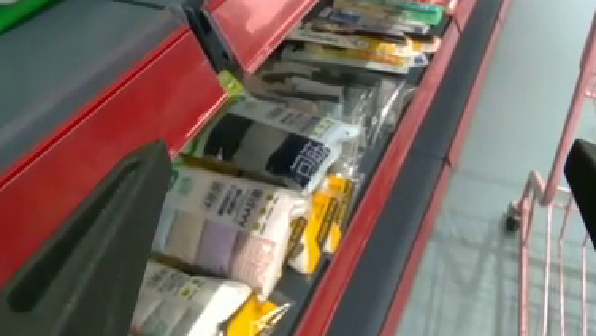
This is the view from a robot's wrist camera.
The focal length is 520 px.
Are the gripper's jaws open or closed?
Open
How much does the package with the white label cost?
I can't tell its price from the photo.
Which has the larger depth value, the spot at x=282, y=232 or the spot at x=457, y=216?
spot at x=457, y=216
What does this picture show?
A gripper's dark jaws are in front of a store shelf with red edges that holds plastic-wrapped packages, with part of a shopping cart on the right.
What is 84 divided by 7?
84 divided by 7 is 12.
I'm trying to figure out if the spot at x=191, y=324 or the shelf @ x=64, y=91 is closer to the camera. Which?
shelf @ x=64, y=91
So is the spot at x=501, y=59 further from the camera than 3000 mm, would you say? Write 1 for yes and 0 for no.
0
